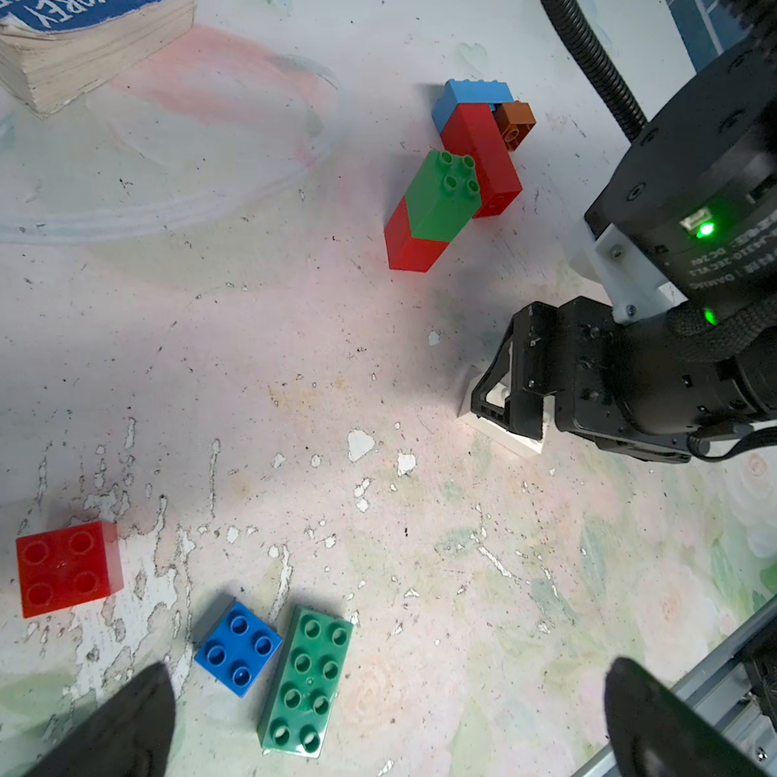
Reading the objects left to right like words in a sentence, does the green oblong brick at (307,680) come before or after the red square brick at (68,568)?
after
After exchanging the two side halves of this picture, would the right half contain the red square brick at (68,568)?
yes
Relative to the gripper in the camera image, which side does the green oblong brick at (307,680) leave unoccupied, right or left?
right
